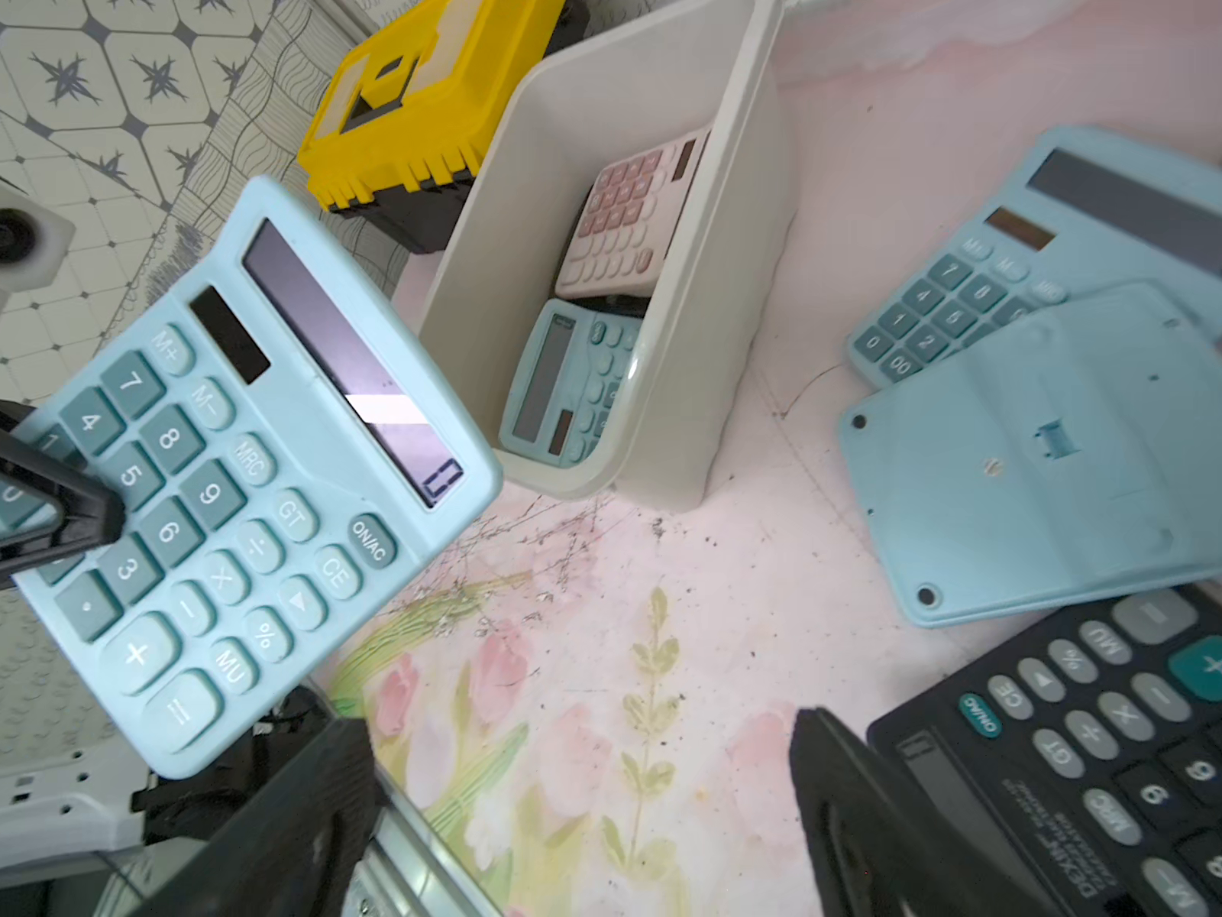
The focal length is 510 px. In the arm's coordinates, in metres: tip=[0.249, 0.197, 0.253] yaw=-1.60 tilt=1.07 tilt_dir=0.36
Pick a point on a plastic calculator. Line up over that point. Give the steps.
Plastic calculator: pixel (263, 475)
Going straight down, the gripper lands at: (838, 739)
Error right in the picture: about -0.100 m
Error up in the picture: about 0.067 m
Picture right, in the arm's axes = (cos(yaw), sin(yaw)) = (cos(-1.60), sin(-1.60)) = (-0.029, -1.000)
Picture up, in the arm's axes = (-sin(yaw), cos(yaw)) = (1.000, -0.029)
Move = error right * picture right + error up * picture up = -0.100 * (-0.029, -1.000) + 0.067 * (1.000, -0.029) = (0.070, 0.098) m
Target = tip + move = (0.249, 0.197) + (0.070, 0.098) = (0.319, 0.295) m
Distance to move = sqrt(0.070^2 + 0.098^2) = 0.120 m
Lined up to begin with (within 0.02 m)? 0.120 >= 0.02, so no
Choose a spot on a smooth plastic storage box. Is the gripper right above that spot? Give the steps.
Smooth plastic storage box: pixel (714, 303)
Going straight down, the gripper lands at: (838, 739)
Error right in the picture: about -0.003 m
Error up in the picture: about 0.208 m
Picture right, in the arm's axes = (cos(yaw), sin(yaw)) = (cos(-1.60), sin(-1.60)) = (-0.029, -1.000)
Picture up, in the arm's axes = (-sin(yaw), cos(yaw)) = (1.000, -0.029)
Move = error right * picture right + error up * picture up = -0.003 * (-0.029, -1.000) + 0.208 * (1.000, -0.029) = (0.208, -0.003) m
Target = tip + move = (0.249, 0.197) + (0.208, -0.003) = (0.457, 0.194) m
Distance to move = sqrt(0.208^2 + (-0.003)^2) = 0.208 m
Lined up (within 0.02 m)? 0.208 >= 0.02, so no
